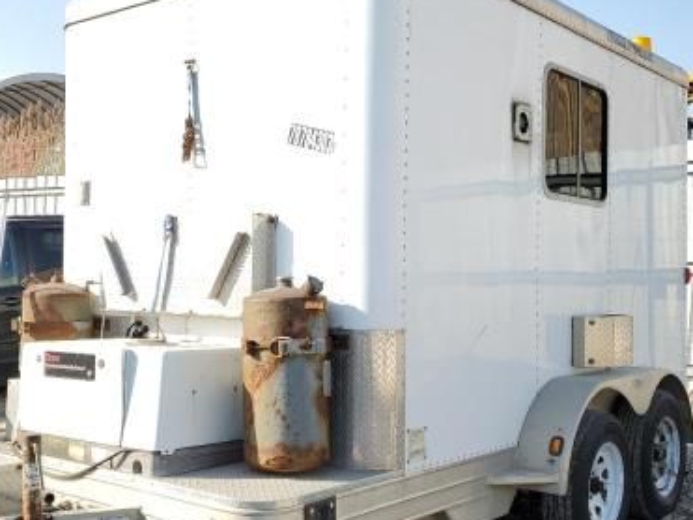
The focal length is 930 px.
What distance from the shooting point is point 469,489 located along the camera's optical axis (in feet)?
13.6

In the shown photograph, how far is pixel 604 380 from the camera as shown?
16.0ft

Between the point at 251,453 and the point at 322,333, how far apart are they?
0.54m

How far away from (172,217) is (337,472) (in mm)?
1457

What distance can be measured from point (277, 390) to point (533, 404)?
5.35ft

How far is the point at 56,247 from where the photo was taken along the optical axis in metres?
8.40

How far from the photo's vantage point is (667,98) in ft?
20.0

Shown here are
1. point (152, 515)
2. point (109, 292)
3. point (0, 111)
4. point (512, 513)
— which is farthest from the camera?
point (0, 111)

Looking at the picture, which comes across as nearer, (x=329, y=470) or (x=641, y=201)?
(x=329, y=470)

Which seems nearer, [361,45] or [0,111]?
[361,45]

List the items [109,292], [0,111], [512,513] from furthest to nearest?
[0,111] > [512,513] > [109,292]

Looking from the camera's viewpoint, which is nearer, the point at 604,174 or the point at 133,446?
the point at 133,446

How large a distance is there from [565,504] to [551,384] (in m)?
0.59

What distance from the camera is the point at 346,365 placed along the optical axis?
367cm

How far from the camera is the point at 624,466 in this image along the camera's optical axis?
5141 millimetres

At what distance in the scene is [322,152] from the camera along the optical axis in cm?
375

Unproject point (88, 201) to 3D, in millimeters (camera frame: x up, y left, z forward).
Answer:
(300, 1315, 4692)

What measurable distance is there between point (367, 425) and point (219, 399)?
1.95ft

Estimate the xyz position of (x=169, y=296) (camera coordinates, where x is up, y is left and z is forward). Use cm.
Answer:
(-17, 83, 431)

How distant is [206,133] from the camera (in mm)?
4185

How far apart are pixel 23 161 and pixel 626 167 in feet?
65.8

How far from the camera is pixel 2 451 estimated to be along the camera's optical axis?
4.03 metres

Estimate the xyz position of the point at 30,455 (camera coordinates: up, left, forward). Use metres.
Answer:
(-0.66, 1.07, 3.09)
